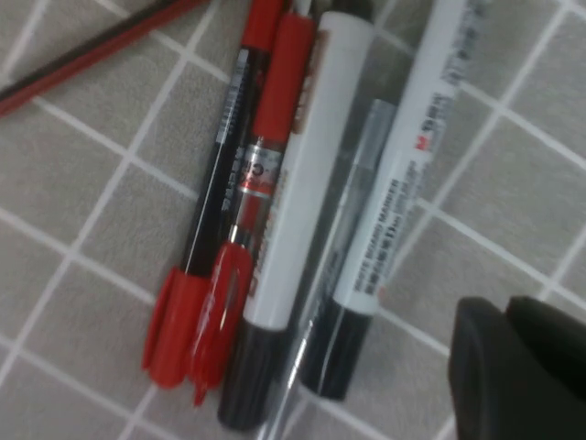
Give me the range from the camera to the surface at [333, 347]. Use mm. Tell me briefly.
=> Estimated at 180 mm.
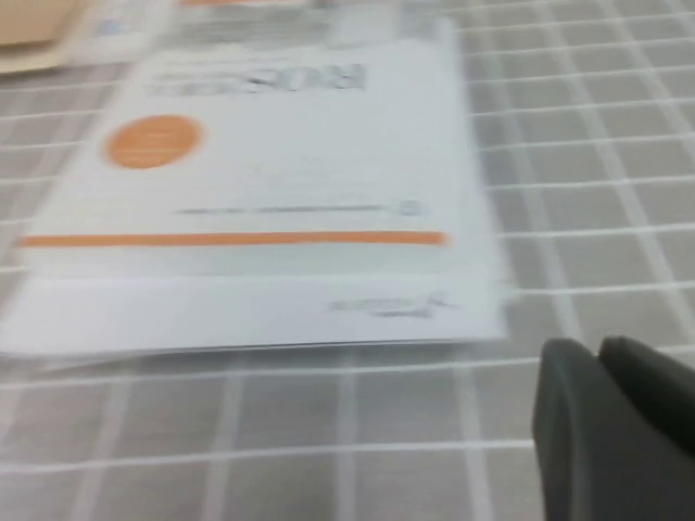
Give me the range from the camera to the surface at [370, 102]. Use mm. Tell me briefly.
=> Estimated at 347 mm.
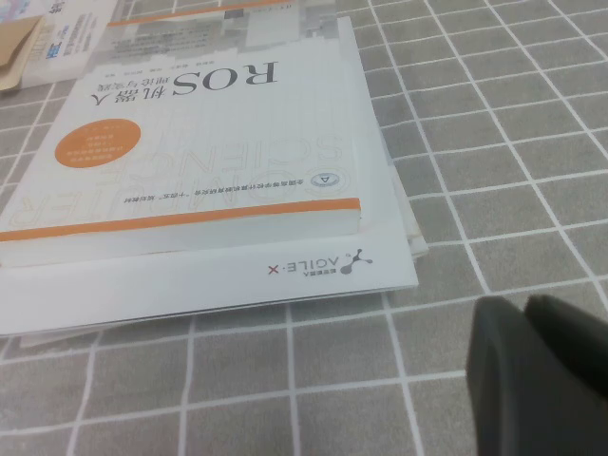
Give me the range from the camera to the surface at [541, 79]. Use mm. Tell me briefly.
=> Estimated at 382 mm.
